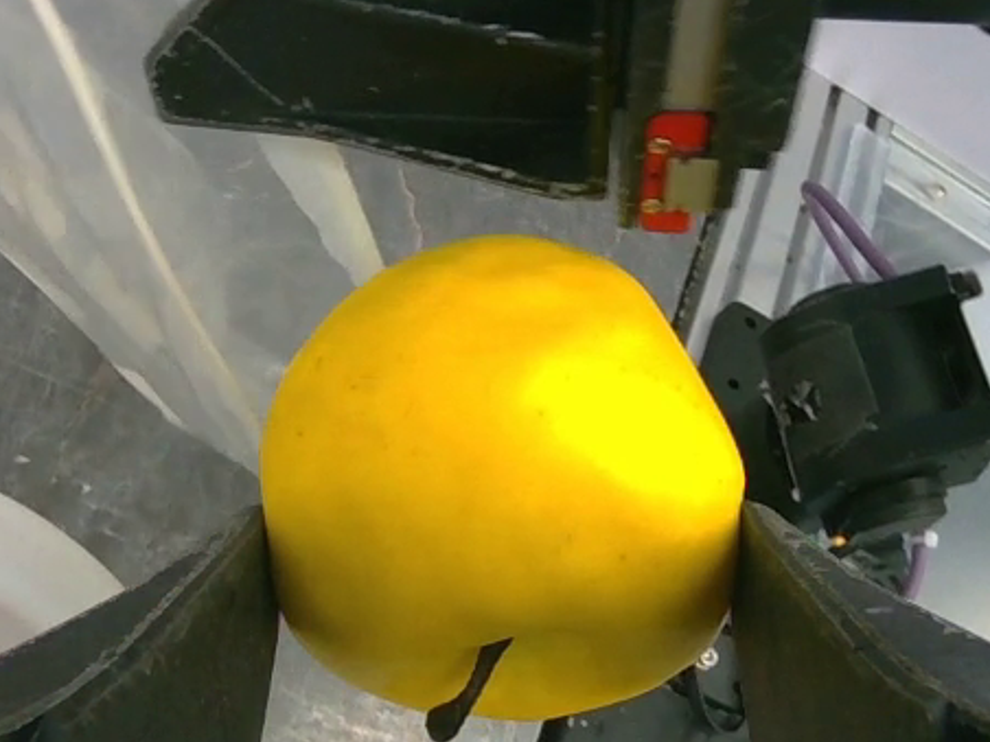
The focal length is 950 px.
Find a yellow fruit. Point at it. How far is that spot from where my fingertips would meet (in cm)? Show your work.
Where the fingertips would meet: at (506, 530), depth ≈ 14.9 cm
Yellow fruit: at (500, 465), depth ≈ 11.8 cm
Ahead = object depth − fingertip depth = 11.8 − 14.9 = -3.1 cm
Right of the fingertips ≈ 0.0 cm
Down from the fingertips ≈ -1.2 cm
Straight-line distance = √(ahead² + right² + down²) = √((-3.1)² + 0.0² + (-1.2)²) = 3.3 cm
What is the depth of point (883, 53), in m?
0.58
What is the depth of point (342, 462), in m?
0.12
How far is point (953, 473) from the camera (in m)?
0.33
